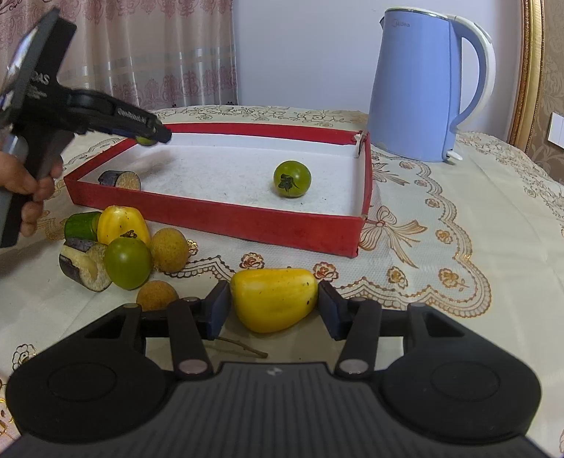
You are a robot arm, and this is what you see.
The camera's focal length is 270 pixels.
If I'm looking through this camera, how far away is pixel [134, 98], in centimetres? about 89.8 centimetres
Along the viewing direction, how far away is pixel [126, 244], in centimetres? about 15.8 centimetres
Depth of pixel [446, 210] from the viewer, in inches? about 9.9 inches
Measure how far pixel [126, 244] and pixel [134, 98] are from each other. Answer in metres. about 1.037 metres
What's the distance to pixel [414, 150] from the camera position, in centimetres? about 36.1 centimetres
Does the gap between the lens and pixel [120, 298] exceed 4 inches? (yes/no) yes
